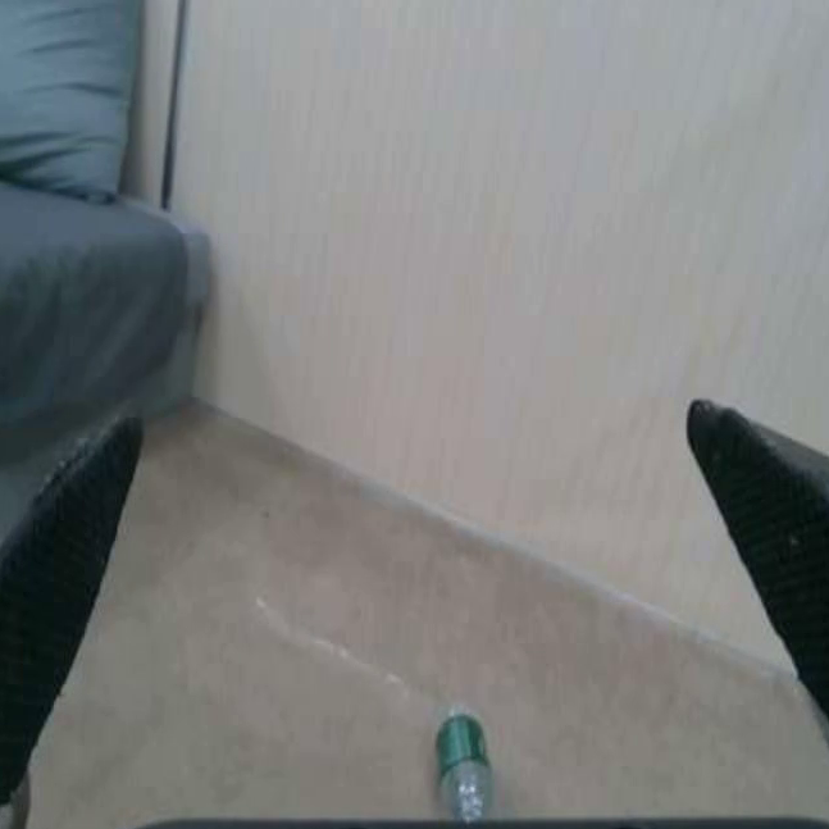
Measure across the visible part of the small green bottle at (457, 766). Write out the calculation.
Real size ≈ 5.3 cm
Edge pixels: (437, 768), (489, 763)
Size in pixels = √((489 − 437)² + (768 − 763)²) = 52 px
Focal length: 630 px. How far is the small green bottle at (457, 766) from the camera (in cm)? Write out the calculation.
Depth = focal length × real size ÷ size in pixels = 630 × 5.3 ÷ 52 = 64.2 cm
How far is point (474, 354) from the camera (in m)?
1.115
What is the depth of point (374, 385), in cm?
120.6
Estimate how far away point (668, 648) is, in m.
1.010
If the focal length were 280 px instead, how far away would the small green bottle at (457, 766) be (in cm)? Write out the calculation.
Depth = focal length × real size ÷ size in pixels = 280 × 5.3 ÷ 52 = 28.5 cm
